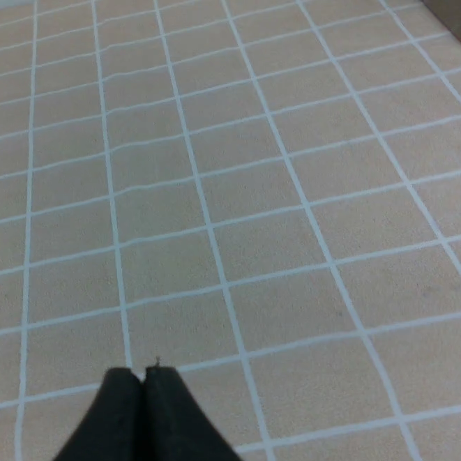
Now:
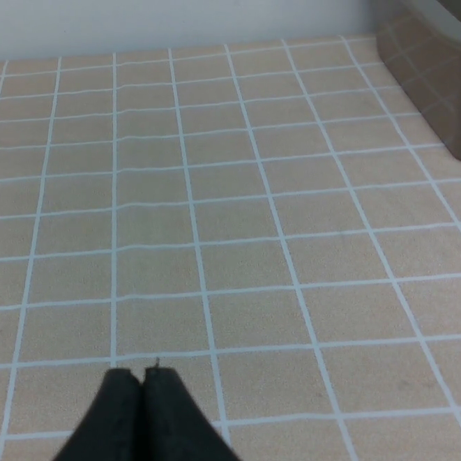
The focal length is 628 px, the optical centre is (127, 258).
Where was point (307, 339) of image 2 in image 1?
[321, 259]
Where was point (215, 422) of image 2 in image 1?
[234, 357]
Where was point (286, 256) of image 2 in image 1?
[291, 175]
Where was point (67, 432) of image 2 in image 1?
[85, 386]
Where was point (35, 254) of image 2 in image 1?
[31, 212]
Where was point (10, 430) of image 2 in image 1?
[28, 392]
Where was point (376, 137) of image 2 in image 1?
[376, 34]
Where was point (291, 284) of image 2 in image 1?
[300, 203]
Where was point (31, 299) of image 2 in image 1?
[32, 258]
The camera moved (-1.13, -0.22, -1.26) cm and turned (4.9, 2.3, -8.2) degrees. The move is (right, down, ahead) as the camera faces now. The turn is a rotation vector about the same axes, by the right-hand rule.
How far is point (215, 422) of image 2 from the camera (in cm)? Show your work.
Match in image 1: (234, 357)
Lens distortion: small
With the camera's turn undone = (234, 357) rotated by (-4.9, -2.3, 8.2) degrees = (191, 425)
Disparity in x = 191 - 215 = -24 px
Pixels from centre = 191 - 127 = 64 px
Depth = (focal length · move right - pixels from centre · move ahead) / disparity = (628 · (-1.13) - 64 · (-1.26)) / (-24) = (-709.64 - (-80.64)) / (-24) = -629 / (-24) = 26.2 cm
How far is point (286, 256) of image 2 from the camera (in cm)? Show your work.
Match in image 1: (291, 175)
Lens distortion: small
With the camera's turn undone = (291, 175) rotated by (-4.9, -2.3, 8.2) degrees = (270, 252)
Disparity in x = 270 - 286 = -16 px
Pixels from centre = 270 - 127 = 143 px
Depth = (focal length · move right - pixels from centre · move ahead) / disparity = (628 · (-1.13) - 143 · (-1.26)) / (-16) = (-709.64 - (-180.18)) / (-16) = -529.46 / (-16) = 33.1 cm
